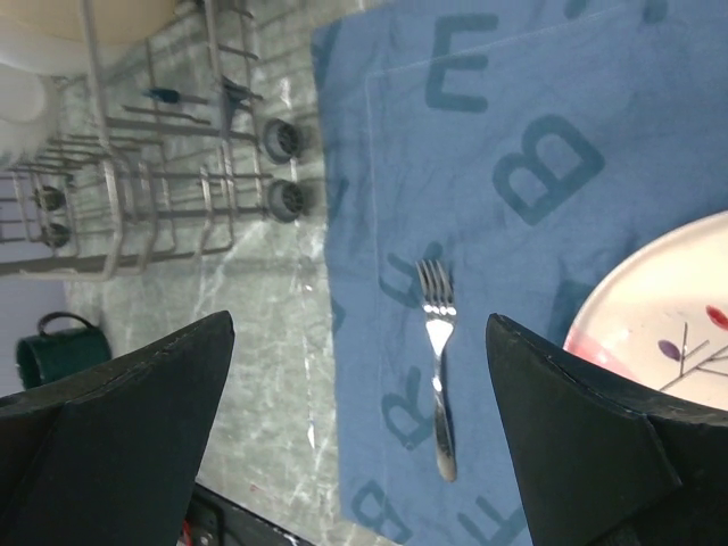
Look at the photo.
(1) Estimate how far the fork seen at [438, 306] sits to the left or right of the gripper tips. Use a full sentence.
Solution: Centering the tool tip on the fork seen at [438, 306] calls for a sideways translation of 5.0 cm to the right.
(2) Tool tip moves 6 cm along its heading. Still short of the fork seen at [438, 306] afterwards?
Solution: yes
